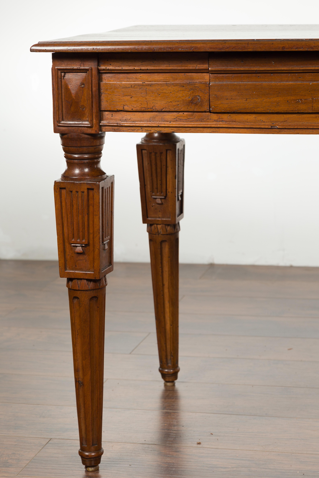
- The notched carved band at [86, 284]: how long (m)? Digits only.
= 0.07
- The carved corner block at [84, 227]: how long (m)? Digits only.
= 0.17
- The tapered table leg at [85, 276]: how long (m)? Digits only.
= 0.61
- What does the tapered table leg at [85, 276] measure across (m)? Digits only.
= 0.09
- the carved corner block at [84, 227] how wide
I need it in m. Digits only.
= 0.10
